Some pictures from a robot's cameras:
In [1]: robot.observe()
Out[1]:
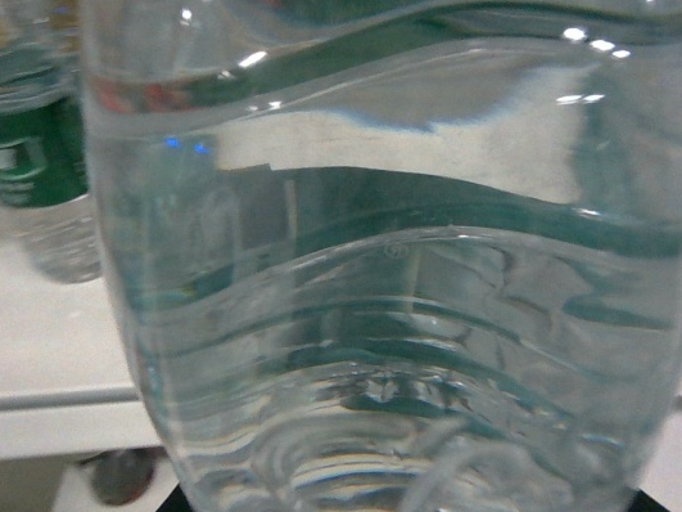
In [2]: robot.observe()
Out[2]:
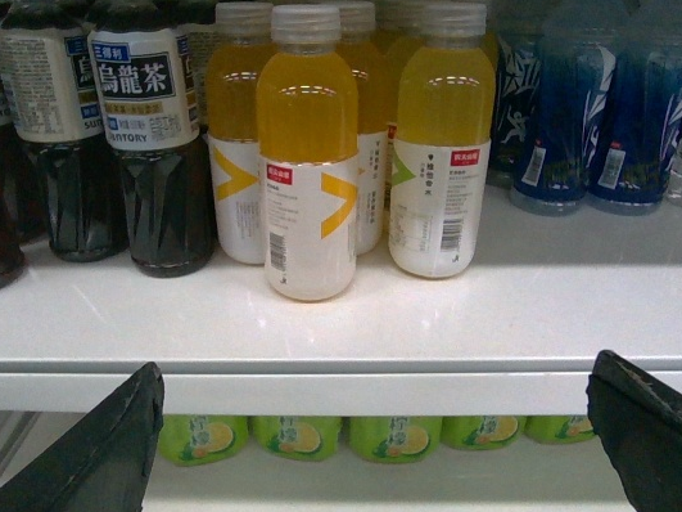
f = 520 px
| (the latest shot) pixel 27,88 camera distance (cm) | 33.4 |
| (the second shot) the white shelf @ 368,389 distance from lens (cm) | 31.2 |
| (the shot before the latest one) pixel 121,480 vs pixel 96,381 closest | pixel 96,381 |
